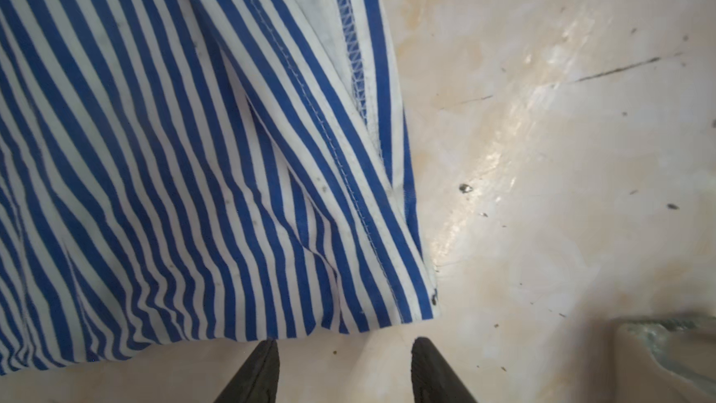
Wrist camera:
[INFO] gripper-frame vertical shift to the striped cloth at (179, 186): 40 mm up
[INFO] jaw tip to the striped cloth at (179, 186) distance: 93 mm
